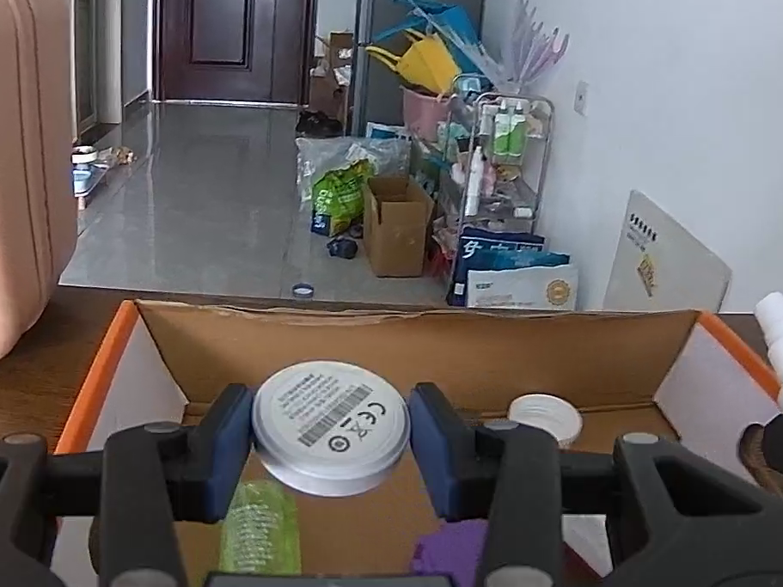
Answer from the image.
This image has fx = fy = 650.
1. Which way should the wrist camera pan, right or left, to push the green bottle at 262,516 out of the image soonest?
right
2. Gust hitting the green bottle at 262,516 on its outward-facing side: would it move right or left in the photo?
right
